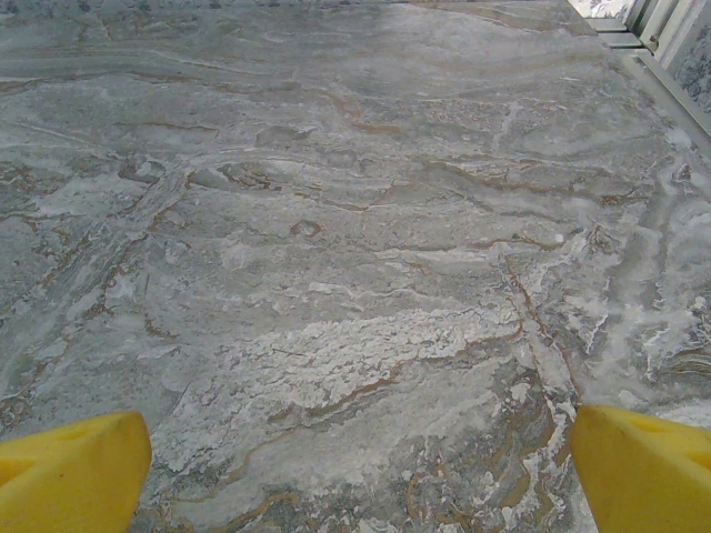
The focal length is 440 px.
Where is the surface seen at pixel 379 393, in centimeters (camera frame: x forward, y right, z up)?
(16.3, 0.8, -4.8)

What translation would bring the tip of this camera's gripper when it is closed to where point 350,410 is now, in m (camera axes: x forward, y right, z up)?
(0.066, -0.003, -0.017)

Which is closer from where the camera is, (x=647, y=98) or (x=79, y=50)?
(x=647, y=98)

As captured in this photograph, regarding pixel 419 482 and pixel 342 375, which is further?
pixel 342 375

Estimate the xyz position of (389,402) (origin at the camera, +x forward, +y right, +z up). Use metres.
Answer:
(0.161, 0.012, -0.050)

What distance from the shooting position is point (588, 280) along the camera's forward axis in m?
0.20

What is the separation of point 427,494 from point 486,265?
4.03 inches

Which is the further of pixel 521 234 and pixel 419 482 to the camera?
pixel 521 234

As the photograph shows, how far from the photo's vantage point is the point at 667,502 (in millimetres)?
67

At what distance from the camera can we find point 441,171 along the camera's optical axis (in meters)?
0.24

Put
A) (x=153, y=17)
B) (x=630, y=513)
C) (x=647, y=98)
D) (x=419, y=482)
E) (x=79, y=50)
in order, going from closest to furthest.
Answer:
1. (x=630, y=513)
2. (x=419, y=482)
3. (x=647, y=98)
4. (x=79, y=50)
5. (x=153, y=17)

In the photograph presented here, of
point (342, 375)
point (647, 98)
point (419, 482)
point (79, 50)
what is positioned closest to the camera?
point (419, 482)

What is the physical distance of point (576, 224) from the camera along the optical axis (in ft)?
0.71

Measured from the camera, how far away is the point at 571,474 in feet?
0.48

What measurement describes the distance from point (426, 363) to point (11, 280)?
0.19m

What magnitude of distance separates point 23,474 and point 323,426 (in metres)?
0.10

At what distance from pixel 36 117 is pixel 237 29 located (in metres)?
0.16

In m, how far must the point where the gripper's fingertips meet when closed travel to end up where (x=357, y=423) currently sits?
0.07

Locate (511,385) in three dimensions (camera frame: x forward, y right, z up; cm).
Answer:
(16.5, 5.9, -4.5)

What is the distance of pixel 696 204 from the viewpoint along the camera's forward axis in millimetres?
226

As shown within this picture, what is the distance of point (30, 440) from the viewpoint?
0.08m

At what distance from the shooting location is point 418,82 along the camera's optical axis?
0.30 metres

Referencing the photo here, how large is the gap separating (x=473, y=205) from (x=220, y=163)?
14.2 centimetres

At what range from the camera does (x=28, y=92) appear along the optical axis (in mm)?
289

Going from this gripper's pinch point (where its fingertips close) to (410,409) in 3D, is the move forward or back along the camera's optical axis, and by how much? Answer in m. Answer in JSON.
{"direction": "forward", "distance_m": 0.067}

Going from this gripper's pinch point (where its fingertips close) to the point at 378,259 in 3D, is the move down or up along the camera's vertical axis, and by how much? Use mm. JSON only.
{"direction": "up", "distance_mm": 39}

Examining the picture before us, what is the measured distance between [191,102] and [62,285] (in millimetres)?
148
